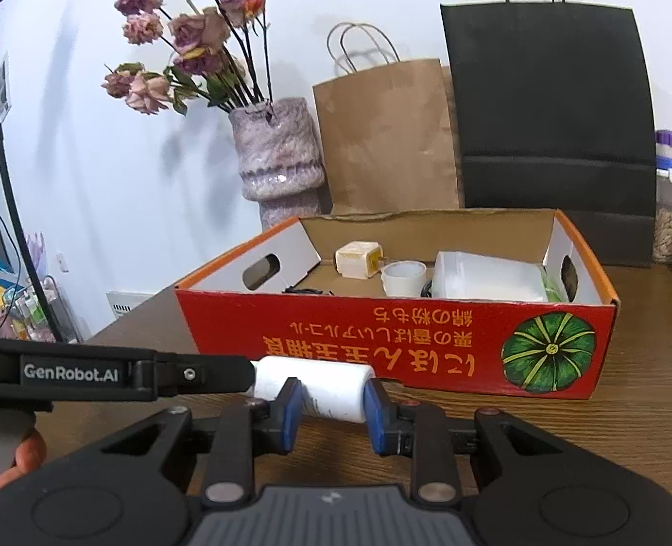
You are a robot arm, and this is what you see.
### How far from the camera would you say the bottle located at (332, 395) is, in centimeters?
14

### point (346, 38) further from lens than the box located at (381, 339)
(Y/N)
Y

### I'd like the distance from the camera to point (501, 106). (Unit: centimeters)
35

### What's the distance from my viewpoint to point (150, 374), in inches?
5

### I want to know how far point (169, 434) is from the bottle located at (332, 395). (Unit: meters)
0.08

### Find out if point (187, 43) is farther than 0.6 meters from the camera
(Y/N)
N

